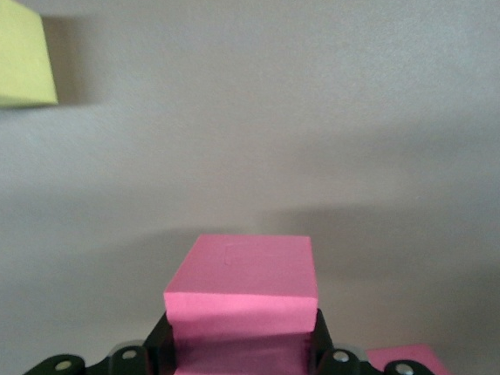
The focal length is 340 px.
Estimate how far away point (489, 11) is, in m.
0.25
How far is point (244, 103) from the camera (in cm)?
25.6
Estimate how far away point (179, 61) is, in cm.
24.7
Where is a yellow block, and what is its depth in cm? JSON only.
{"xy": [17, 68], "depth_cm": 20.9}
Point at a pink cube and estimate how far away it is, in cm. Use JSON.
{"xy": [240, 296], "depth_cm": 12.9}
